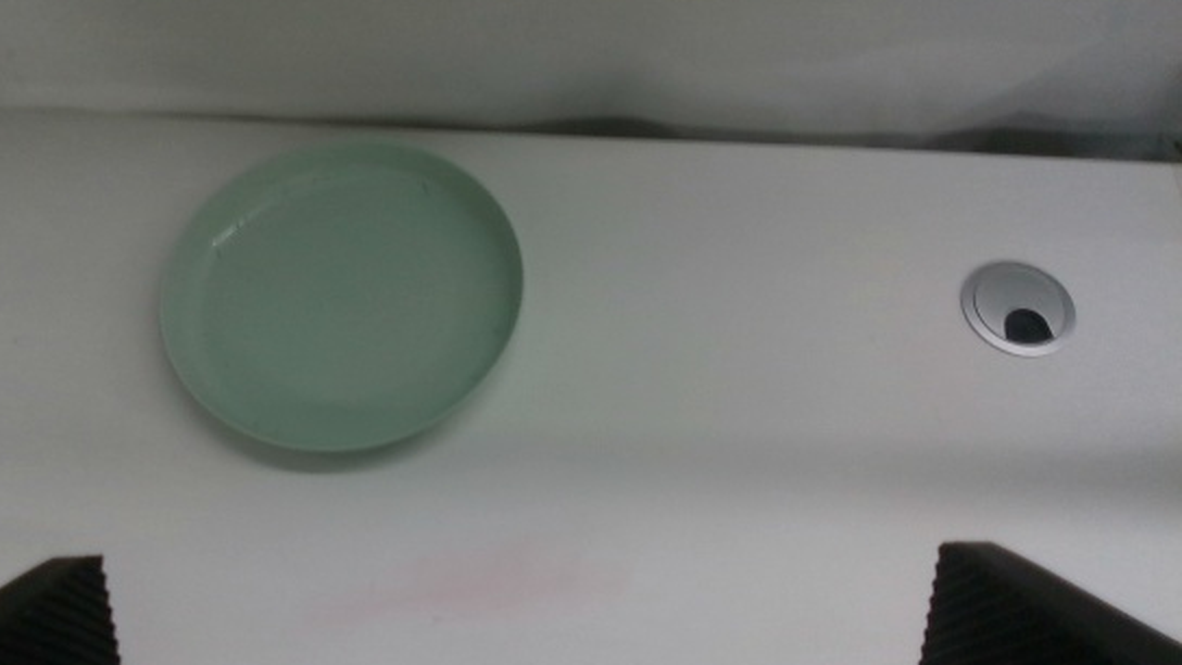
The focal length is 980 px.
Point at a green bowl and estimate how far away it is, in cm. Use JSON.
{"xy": [340, 307], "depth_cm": 53.5}
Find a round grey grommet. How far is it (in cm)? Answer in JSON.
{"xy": [1015, 300], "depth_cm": 51.7}
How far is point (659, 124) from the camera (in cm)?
60.3
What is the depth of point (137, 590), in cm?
44.8
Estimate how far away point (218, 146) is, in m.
0.592
